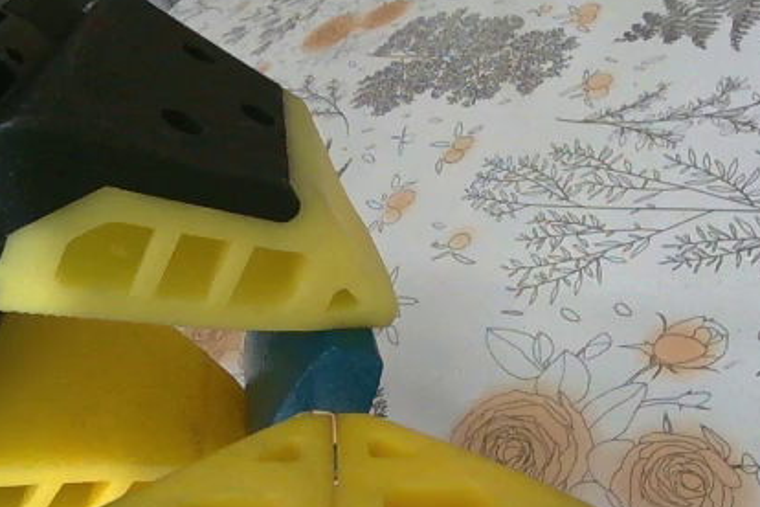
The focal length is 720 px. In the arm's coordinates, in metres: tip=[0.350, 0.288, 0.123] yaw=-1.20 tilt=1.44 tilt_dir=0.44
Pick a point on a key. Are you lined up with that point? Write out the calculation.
Key: at (314, 373)
Going straight down, the gripper lands: below the image
Offset right in the image ≈ -0.004 m
Offset up in the image ≈ 0.015 m
Image right, in the arm's axes = (cos(yaw), sin(yaw)) = (cos(-1.20), sin(-1.20)) = (0.362, -0.932)
Image up, in the arm's axes = (-sin(yaw), cos(yaw)) = (0.932, 0.362)
Move = offset right * image right + offset up * image up = -0.004 * (0.362, -0.932) + 0.015 * (0.932, 0.362) = (0.013, 0.009) m
Goal = tip + move = (0.350, 0.288) + (0.013, 0.009) = (0.363, 0.297) m
Distance to move = sqrt(0.013^2 + 0.009^2) = 0.016 m
Lined up (within 0.02 m)? 0.016 < 0.02, so yes
